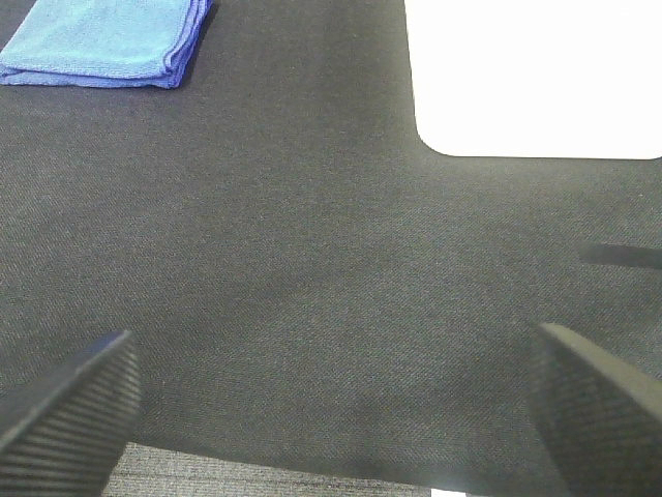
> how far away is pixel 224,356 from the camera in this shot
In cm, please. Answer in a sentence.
From the look of it, pixel 224,356 is 33.6 centimetres from the camera.
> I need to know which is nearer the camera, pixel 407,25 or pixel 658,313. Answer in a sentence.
Weighing pixel 407,25 against pixel 658,313 for camera distance, the nearer is pixel 658,313.
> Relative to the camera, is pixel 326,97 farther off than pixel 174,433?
Yes
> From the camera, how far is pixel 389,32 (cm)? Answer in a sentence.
The distance between the camera and pixel 389,32 comes out to 52.3 centimetres.
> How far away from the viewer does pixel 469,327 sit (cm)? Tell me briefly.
Pixel 469,327 is at a depth of 34.2 centimetres.
